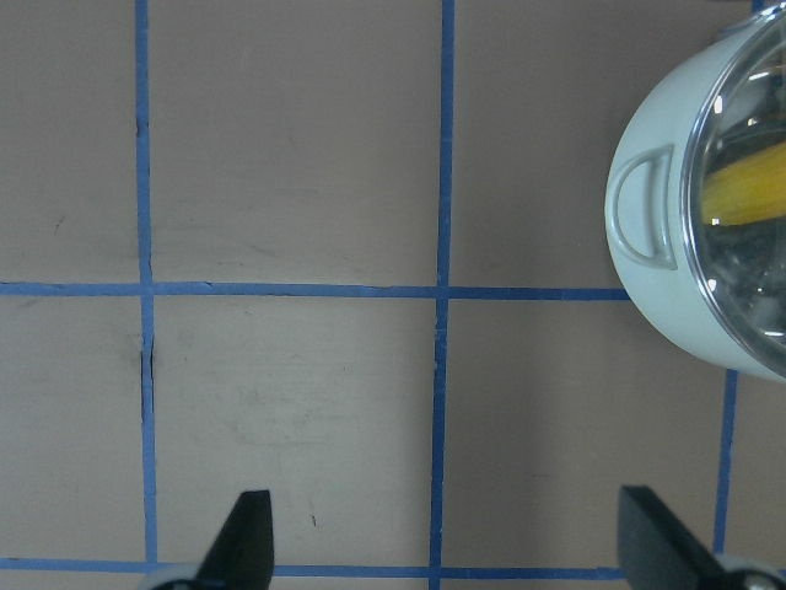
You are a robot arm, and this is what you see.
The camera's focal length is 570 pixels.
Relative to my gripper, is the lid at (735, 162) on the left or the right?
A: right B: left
A
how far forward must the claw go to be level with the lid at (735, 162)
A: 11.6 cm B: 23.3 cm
B
